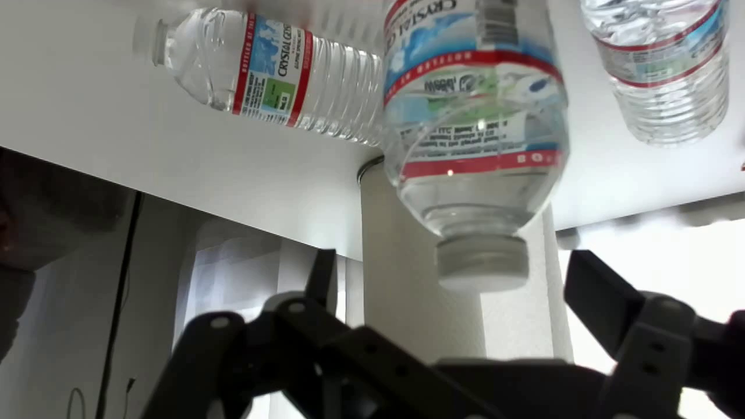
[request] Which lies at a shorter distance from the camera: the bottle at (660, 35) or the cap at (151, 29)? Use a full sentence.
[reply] Comparing the bottle at (660, 35) with the cap at (151, 29), the nearer to the camera is the bottle.
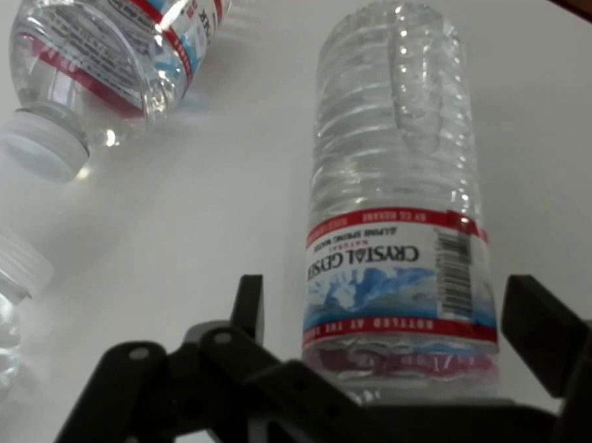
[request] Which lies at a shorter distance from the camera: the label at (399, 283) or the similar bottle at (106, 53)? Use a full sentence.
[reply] Comparing the label at (399, 283) with the similar bottle at (106, 53), the nearer to the camera is the label.
